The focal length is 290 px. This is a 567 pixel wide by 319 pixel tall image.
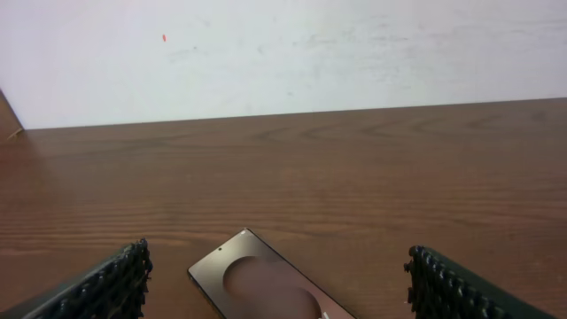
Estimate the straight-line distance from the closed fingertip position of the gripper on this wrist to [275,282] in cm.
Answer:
18.1

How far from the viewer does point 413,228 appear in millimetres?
321

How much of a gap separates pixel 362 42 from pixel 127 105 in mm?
483

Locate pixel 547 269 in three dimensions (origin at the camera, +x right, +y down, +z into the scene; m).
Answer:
(0.248, 0.104, 0.270)

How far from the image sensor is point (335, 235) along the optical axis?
31.7cm

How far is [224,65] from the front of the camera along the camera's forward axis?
1.805ft

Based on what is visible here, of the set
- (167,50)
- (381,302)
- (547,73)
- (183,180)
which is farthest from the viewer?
(547,73)

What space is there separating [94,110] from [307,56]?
44.5cm

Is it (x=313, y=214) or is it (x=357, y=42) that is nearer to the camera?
(x=313, y=214)

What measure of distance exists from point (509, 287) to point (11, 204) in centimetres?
59.0

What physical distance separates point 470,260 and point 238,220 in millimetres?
248

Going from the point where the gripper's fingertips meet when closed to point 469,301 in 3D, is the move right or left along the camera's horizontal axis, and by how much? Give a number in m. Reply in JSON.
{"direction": "right", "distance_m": 0.043}

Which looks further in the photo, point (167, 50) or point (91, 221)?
point (167, 50)

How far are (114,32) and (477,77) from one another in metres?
0.715

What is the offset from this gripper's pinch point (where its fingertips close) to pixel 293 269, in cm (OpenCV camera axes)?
(0.8, 6.9, 17.3)

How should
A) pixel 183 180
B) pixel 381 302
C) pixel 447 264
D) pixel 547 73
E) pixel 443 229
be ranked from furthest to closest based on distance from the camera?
pixel 547 73
pixel 183 180
pixel 443 229
pixel 381 302
pixel 447 264

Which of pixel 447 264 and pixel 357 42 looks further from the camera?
pixel 357 42

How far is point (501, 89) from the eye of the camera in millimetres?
613

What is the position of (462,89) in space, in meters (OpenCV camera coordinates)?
(0.375, -0.149, 0.607)

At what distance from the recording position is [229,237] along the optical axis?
1.051 feet

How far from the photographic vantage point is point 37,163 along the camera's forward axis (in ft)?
1.561

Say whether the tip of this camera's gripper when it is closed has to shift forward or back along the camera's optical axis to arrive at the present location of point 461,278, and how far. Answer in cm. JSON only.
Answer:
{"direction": "back", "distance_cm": 2.6}

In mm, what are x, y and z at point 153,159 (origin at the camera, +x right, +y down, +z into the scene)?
(-216, 0, 469)

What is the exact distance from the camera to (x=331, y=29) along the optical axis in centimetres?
52.8

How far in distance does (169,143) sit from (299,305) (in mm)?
387

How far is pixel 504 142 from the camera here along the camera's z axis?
47.4 centimetres

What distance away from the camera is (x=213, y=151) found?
0.487m
